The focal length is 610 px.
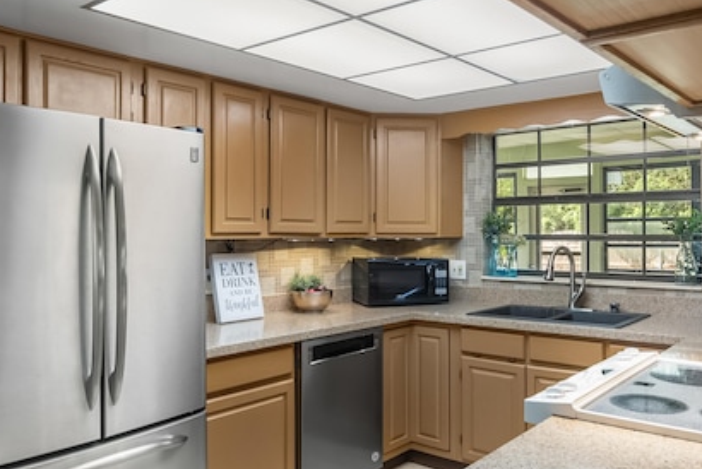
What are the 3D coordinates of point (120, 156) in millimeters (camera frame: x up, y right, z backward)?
(259, -759, -2064)

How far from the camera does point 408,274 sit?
384 cm

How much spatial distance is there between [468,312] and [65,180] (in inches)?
91.8

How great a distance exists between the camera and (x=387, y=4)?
80.3 inches

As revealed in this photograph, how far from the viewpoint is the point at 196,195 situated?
231cm

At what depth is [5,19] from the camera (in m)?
2.25

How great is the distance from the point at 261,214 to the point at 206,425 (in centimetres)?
116

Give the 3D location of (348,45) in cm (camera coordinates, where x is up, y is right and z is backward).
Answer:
(78, -1, -249)

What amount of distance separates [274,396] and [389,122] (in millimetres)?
1887

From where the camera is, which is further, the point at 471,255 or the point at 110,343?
the point at 471,255

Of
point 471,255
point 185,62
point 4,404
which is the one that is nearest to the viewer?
point 4,404

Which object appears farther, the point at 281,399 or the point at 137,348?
the point at 281,399

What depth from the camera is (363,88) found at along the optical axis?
3.20 meters

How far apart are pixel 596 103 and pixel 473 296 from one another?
146cm

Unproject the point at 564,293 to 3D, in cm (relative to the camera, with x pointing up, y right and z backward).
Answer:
(-36, 129, -361)

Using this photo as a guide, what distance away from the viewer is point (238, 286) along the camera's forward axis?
3323 mm

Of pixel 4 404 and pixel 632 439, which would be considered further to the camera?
pixel 4 404

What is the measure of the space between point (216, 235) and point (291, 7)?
127cm

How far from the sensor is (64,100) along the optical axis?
2485 mm

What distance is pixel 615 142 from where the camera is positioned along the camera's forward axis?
3541 millimetres

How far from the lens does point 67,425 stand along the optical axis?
6.29ft

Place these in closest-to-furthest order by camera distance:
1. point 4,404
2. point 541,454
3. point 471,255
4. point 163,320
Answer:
point 541,454 → point 4,404 → point 163,320 → point 471,255

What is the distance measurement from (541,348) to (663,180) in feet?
4.08
